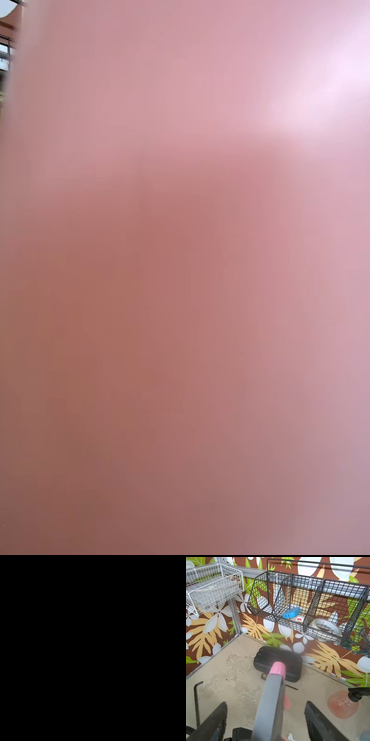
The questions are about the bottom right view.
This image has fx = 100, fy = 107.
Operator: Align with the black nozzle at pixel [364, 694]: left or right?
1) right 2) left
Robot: 1
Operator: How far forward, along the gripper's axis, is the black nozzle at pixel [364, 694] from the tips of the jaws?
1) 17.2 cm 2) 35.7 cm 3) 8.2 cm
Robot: 1
